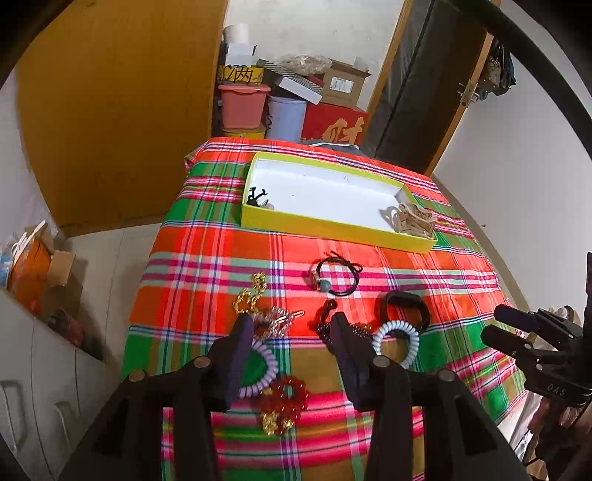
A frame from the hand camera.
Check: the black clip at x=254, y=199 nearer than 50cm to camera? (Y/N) Y
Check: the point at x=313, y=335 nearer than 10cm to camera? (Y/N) N
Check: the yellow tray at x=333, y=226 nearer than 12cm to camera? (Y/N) N
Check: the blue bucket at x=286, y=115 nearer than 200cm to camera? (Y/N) Y
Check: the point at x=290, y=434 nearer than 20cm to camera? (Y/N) Y
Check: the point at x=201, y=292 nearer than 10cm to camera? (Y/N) N
